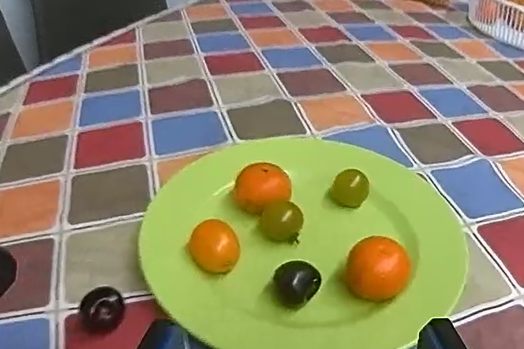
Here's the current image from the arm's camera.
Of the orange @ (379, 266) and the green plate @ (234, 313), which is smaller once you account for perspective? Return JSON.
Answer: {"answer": "orange"}
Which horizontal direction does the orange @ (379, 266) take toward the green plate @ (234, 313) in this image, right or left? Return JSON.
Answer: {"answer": "left"}
